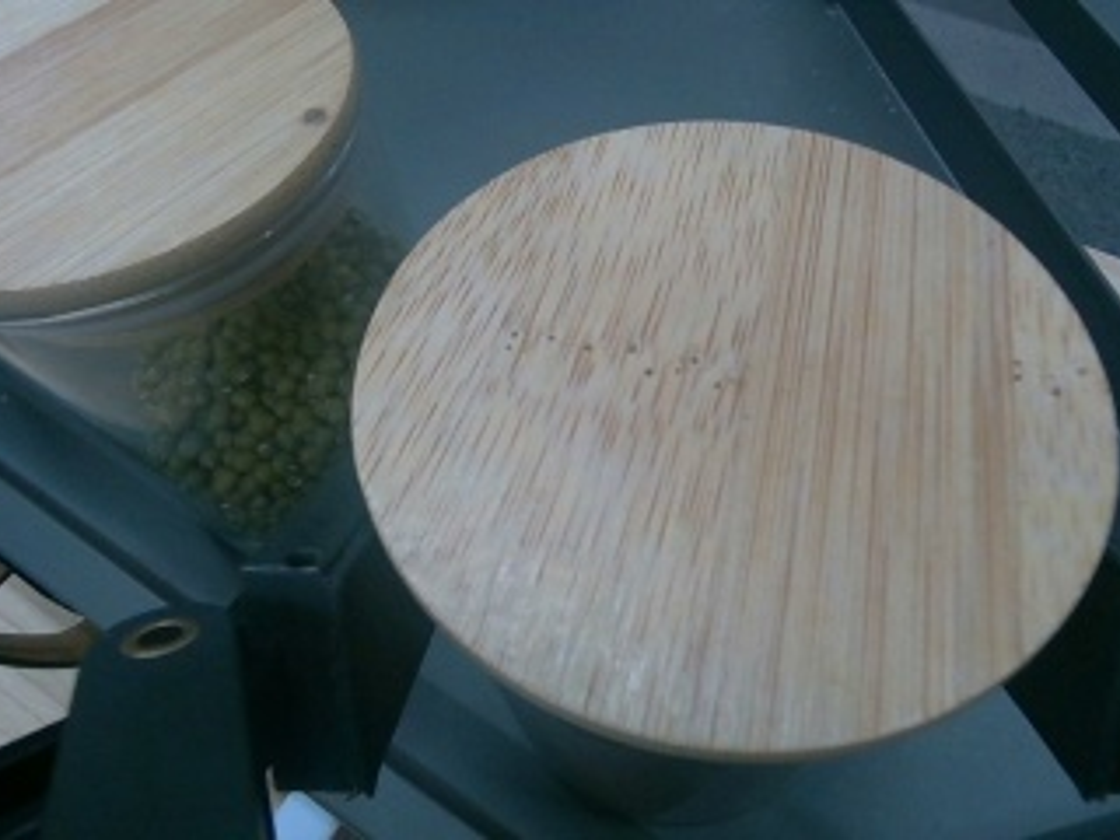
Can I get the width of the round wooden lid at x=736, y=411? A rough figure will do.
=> 6 cm.
